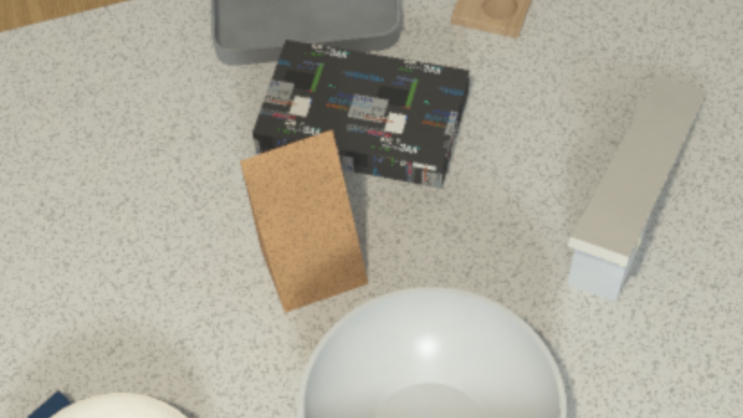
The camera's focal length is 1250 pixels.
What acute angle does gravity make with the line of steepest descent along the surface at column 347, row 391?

around 45 deg

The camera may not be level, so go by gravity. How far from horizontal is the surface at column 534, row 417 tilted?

around 52 deg

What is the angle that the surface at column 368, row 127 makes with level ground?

around 0 deg

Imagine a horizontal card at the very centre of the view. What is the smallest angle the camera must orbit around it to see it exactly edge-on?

around 58 deg

